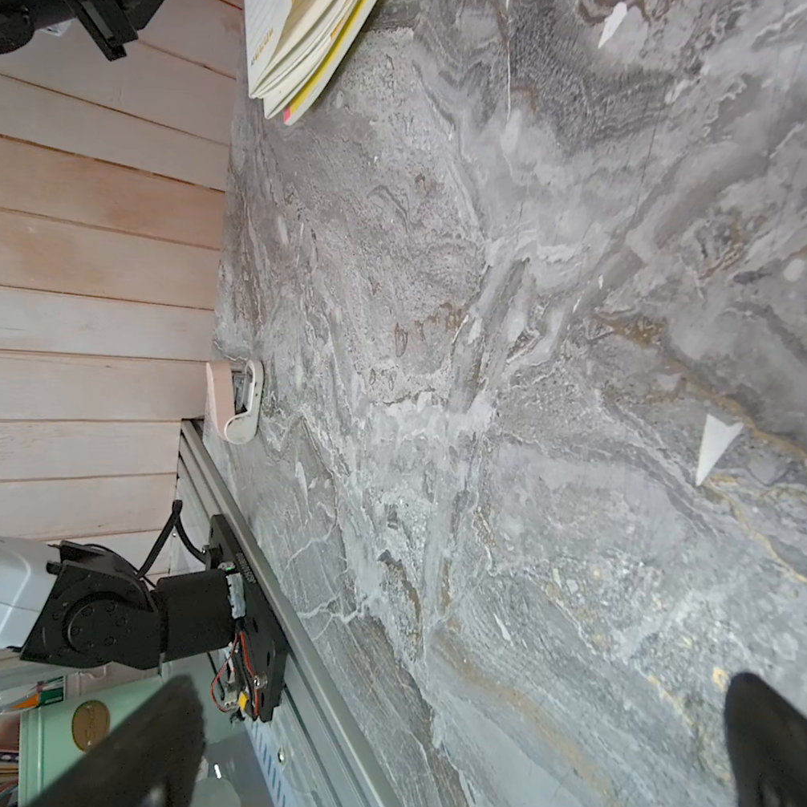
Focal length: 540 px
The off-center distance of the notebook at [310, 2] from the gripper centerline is 91 mm to the left.
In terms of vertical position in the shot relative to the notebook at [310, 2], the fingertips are further down.
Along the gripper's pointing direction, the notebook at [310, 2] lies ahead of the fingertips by 302 mm.
